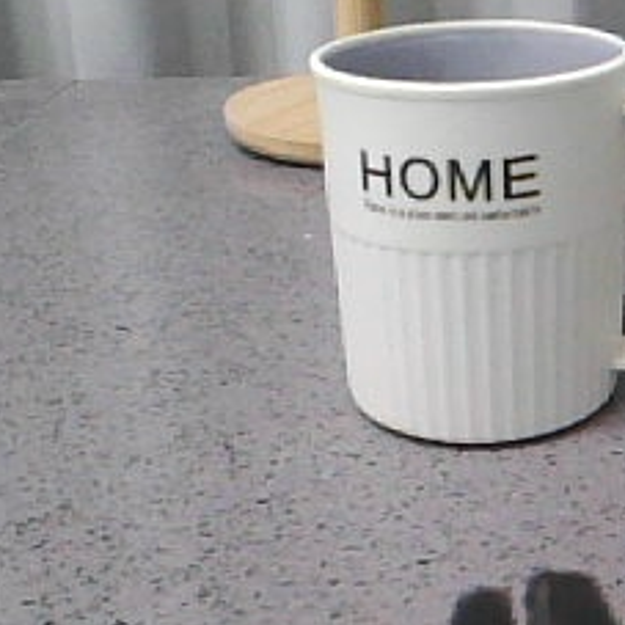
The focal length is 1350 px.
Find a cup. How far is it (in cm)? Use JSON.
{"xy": [472, 136], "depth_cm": 31.9}
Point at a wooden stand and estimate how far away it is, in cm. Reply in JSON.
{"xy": [271, 117], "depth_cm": 62.4}
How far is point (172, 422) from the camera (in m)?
0.370
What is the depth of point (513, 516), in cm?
32.4
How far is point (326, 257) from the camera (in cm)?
48.9
